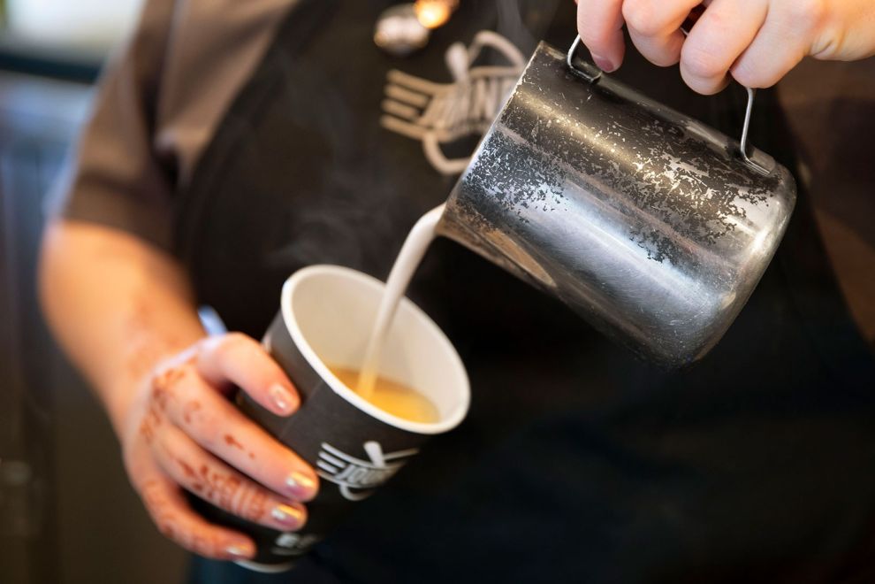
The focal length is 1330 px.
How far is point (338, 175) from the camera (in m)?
0.656
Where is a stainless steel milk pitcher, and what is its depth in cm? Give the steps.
Location: (621, 209)
Edges: (483, 137), (759, 278)
Apparent size = √((759 − 483)² + (278 − 137)²) = 310 px
True size ≈ 10.8 cm
Depth = focal length × true size ÷ apparent size = 1330 × 10.8 ÷ 310 = 46.3 cm
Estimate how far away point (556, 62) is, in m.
0.474
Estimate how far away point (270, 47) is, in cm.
66.8
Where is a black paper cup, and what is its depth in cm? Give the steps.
Location: (337, 409)
Edges: (292, 565), (382, 284)
Apparent size = √((382 − 292)² + (565 − 284)²) = 295 px
True size ≈ 12.1 cm
Depth = focal length × true size ÷ apparent size = 1330 × 12.1 ÷ 295 = 54.6 cm
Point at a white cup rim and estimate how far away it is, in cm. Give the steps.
Location: (346, 390)
Edges: (284, 284), (459, 422)
Apparent size = √((459 − 284)² + (422 − 284)²) = 223 px
True size ≈ 8.7 cm
Depth = focal length × true size ÷ apparent size = 1330 × 8.7 ÷ 223 = 51.9 cm
